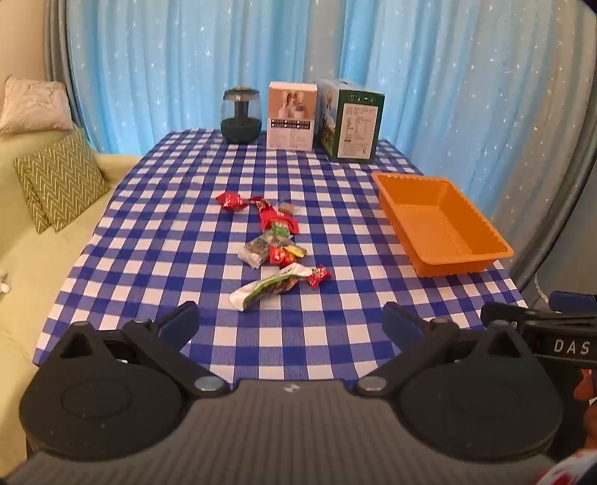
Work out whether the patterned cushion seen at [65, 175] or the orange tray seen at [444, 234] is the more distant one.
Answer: patterned cushion
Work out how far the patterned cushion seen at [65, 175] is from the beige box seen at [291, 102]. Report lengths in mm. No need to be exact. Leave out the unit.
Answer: 1018
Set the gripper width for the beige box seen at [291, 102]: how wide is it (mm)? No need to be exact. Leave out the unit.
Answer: 129
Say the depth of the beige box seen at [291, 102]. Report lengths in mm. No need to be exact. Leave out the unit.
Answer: 685
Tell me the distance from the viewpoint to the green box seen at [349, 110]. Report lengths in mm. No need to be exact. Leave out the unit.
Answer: 629
